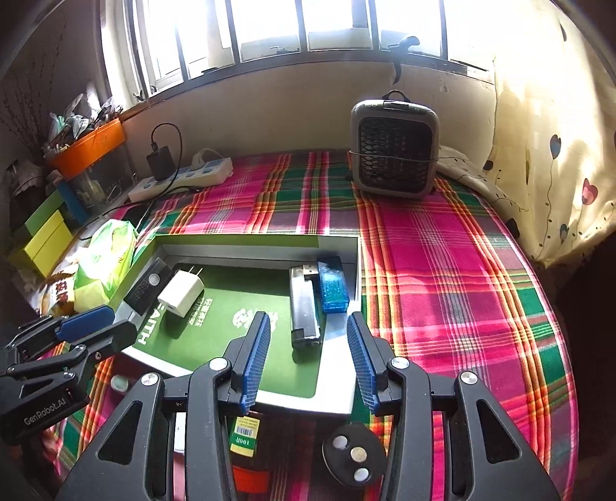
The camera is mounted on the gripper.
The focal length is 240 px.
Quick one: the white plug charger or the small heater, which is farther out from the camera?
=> The small heater.
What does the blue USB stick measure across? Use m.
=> Roughly 0.022 m.
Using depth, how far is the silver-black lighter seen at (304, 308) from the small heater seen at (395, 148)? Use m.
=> Roughly 0.223 m.
